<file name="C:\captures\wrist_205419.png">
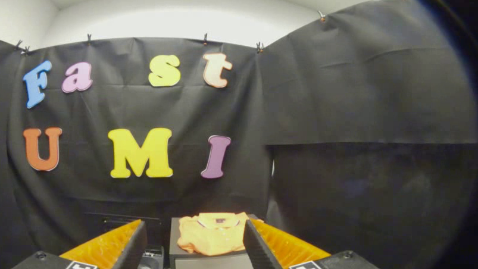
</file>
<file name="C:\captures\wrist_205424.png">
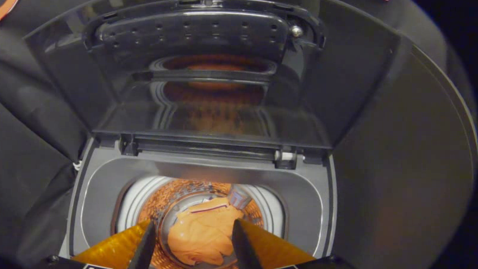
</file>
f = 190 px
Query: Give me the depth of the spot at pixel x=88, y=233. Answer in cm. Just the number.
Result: 16.5
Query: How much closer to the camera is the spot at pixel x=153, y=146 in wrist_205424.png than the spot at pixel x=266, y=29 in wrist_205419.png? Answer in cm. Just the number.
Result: 111.9
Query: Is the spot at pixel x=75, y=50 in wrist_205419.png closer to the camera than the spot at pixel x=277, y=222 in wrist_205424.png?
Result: no
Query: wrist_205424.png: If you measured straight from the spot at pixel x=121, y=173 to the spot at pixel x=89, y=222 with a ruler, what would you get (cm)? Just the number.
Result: 10.0
